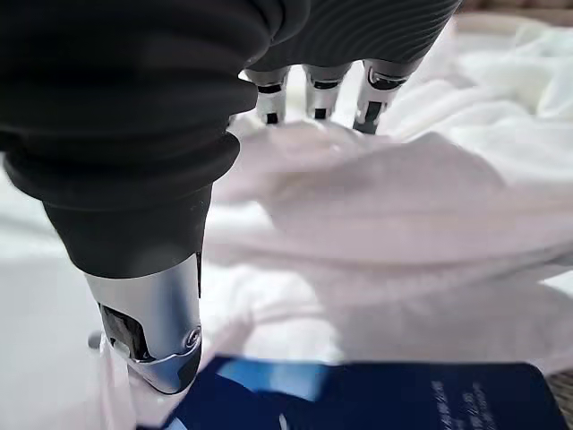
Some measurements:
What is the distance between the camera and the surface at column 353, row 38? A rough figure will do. 0.09 m
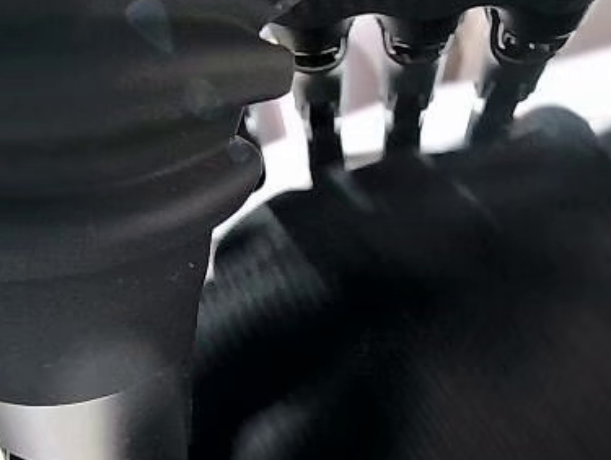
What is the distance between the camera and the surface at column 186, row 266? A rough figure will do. 0.06 m
